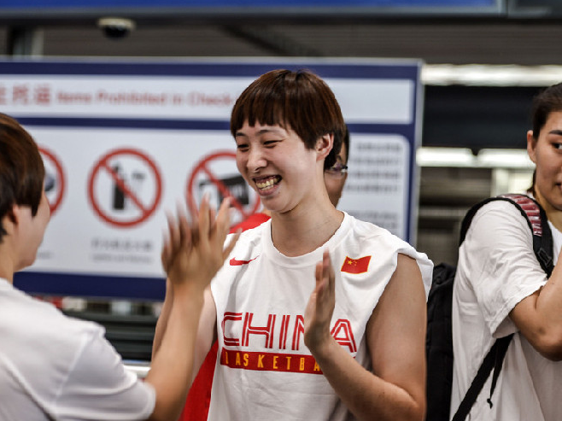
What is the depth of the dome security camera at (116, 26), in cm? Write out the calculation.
Edges: (97, 25), (135, 27)
Real size ≈ 22.9 cm
Size in the image = √((135 - 97)² + (27 - 25)²) = 38 px
Focal length ≈ 820 px
Depth = focal length × real size / size in the image = 820 × 22.9 / 38 = 494.2 cm
